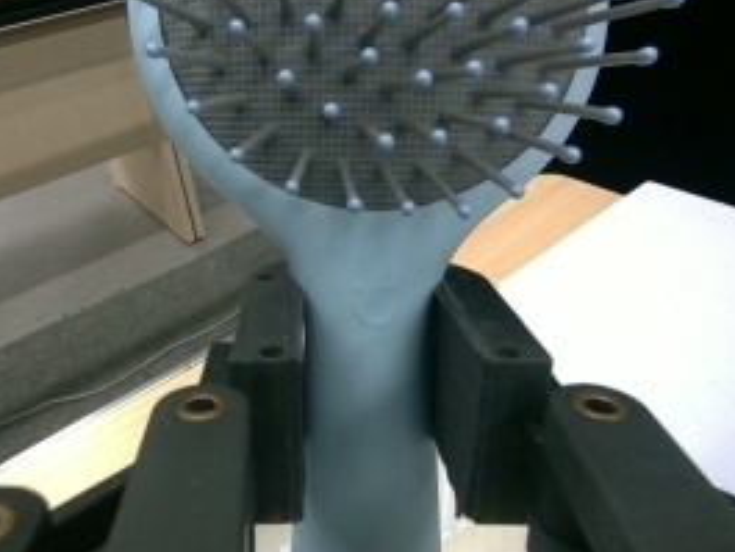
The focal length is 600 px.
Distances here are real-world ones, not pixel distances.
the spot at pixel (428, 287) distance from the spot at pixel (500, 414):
2.4 centimetres
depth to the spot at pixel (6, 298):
155.4 centimetres
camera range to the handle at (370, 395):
9.4 centimetres
